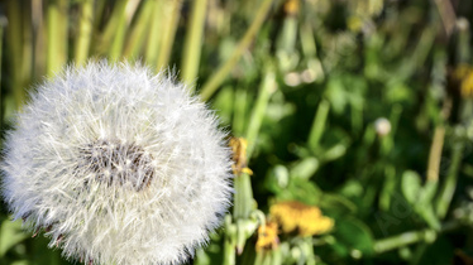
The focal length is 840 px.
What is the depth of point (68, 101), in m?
0.185
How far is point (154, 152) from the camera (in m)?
0.180
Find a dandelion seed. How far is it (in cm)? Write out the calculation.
Position in the image: (118, 168)
Edge pixels: (12, 130), (227, 206)
Apparent size = sqrt((227 - 12)^2 + (206 - 130)^2) = 228 px
Real size ≈ 4.9 cm
Depth = focal length * real size / apparent size = 840 * 4.9 / 228 = 18.1 cm
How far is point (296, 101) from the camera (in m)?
0.380
